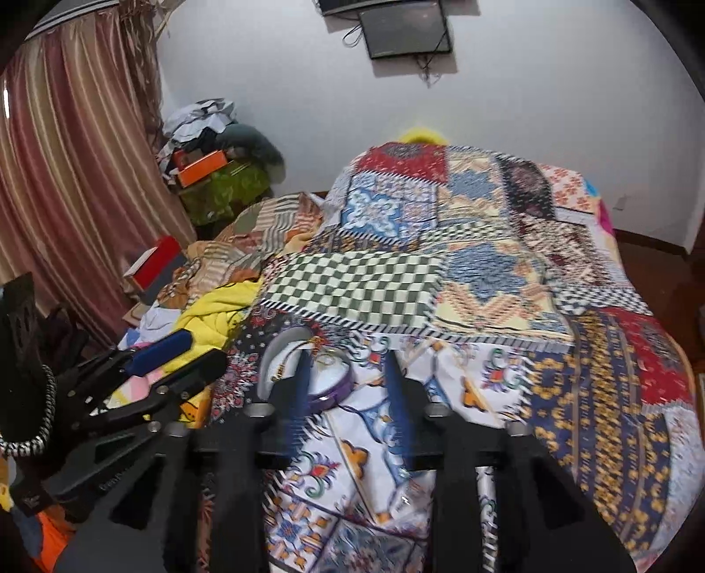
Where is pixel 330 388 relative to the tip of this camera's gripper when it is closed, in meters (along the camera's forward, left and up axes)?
(0.111, 0.014, -0.053)

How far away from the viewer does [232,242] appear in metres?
0.98

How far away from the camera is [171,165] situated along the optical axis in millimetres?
1320

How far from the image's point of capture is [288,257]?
1.602 feet

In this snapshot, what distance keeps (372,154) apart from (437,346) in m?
0.61

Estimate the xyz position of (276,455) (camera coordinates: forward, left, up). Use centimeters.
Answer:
(6.1, 1.8, -4.3)

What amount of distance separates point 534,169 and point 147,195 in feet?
6.30

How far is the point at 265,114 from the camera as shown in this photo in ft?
4.42

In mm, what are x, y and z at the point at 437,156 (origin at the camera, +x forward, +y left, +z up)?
(640, -252, 365)

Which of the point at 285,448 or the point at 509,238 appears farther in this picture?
the point at 509,238

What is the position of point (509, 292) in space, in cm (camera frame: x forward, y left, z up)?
(28.4, -19.8, -0.2)

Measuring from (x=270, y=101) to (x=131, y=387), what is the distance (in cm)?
156.6

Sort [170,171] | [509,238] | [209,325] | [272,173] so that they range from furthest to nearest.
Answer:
[272,173], [170,171], [209,325], [509,238]

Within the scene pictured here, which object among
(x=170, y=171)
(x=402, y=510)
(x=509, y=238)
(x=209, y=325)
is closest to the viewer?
(x=402, y=510)

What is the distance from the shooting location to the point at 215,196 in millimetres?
1347

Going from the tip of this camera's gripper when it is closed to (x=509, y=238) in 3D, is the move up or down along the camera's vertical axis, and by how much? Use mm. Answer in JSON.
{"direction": "up", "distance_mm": 125}

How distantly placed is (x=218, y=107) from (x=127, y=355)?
161.4 centimetres

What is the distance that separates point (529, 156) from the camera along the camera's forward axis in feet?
3.40

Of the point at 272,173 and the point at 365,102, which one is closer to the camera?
the point at 365,102

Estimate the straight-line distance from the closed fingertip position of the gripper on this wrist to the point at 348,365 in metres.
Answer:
0.13

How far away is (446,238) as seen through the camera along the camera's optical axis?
447mm

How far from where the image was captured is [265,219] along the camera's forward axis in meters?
1.03

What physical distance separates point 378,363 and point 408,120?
1.33 m

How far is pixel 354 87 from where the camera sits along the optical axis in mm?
1112

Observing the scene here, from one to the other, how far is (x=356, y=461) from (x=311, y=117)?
158.4 cm

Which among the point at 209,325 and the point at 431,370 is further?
the point at 209,325

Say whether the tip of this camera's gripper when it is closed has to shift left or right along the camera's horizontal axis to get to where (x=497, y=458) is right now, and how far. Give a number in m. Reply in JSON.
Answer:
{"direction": "right", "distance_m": 0.043}
